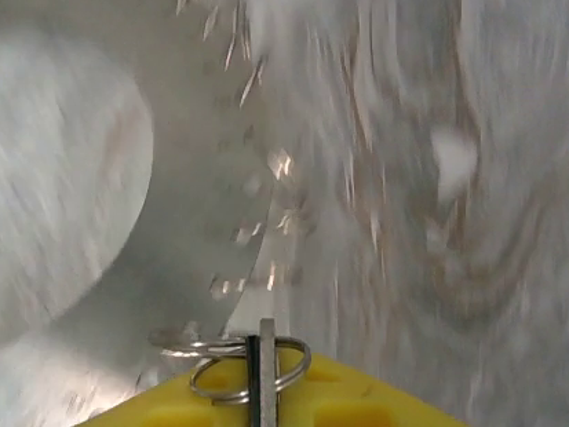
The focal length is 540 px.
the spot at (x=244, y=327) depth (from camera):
16.9 centimetres
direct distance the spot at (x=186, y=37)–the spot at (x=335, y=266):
8.7 centimetres
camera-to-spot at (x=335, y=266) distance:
17.7 centimetres
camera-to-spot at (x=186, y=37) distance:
16.3 centimetres
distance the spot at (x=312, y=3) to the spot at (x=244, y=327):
10.7 centimetres
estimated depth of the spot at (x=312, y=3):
17.4 centimetres
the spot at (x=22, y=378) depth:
15.2 centimetres
